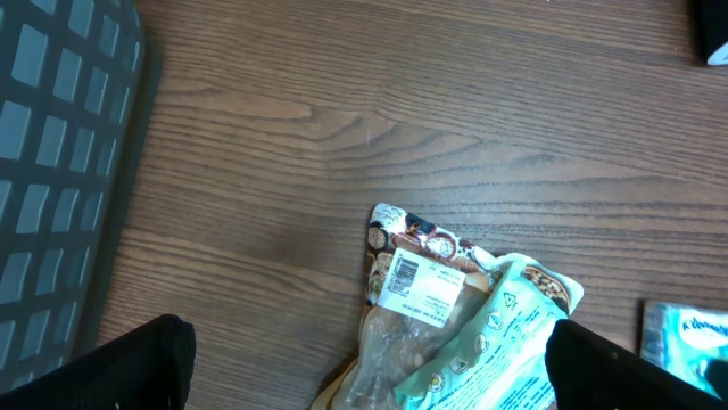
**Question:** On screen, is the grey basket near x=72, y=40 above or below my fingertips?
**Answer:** In the photo, the grey basket near x=72, y=40 is above the fingertips.

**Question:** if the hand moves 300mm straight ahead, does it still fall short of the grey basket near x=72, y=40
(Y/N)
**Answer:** N

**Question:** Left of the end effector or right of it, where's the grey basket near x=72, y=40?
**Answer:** Left, that's it.

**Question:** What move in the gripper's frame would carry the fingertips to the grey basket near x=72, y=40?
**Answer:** Shift 152mm left, 66mm up and 136mm forward.

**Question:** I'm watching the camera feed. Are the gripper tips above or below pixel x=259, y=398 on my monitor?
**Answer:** The gripper tips appear above pixel x=259, y=398 in the frame.

